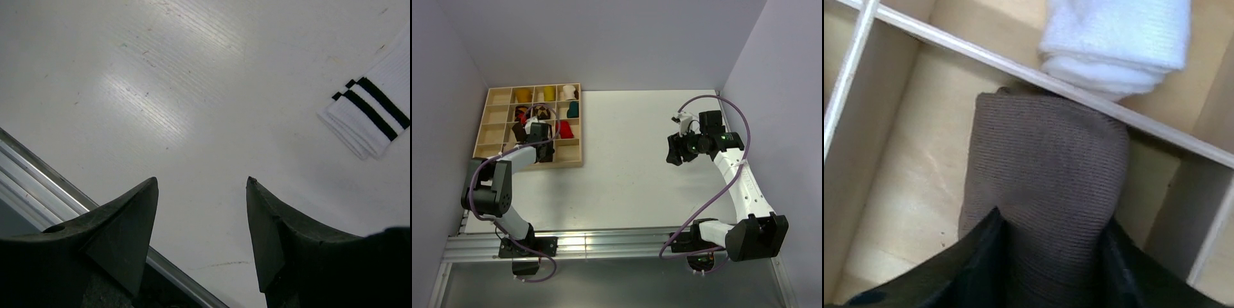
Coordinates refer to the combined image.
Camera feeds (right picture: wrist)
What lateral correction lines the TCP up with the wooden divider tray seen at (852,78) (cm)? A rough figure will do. 5 centimetres to the left
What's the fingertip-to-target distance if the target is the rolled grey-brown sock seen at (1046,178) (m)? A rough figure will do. 0.03 metres
